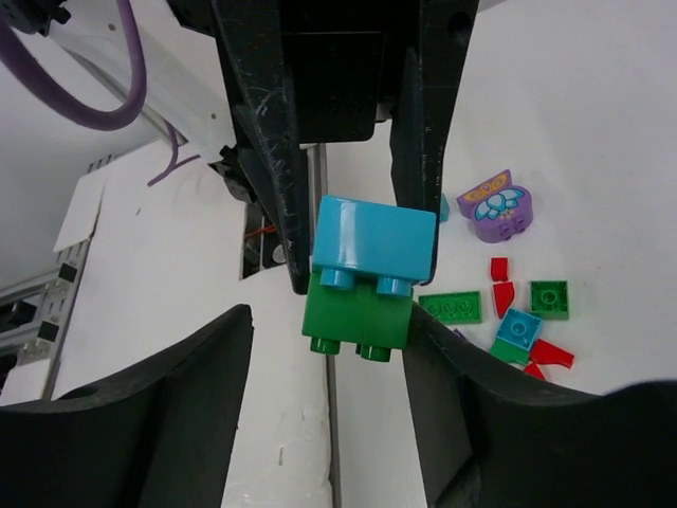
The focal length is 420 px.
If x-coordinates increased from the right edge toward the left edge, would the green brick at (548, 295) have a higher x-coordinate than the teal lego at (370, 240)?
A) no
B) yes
A

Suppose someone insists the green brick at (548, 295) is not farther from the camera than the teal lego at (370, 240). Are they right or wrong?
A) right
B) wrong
B

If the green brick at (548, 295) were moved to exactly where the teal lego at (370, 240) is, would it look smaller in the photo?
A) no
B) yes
A

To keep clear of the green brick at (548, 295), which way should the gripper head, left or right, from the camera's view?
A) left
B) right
A

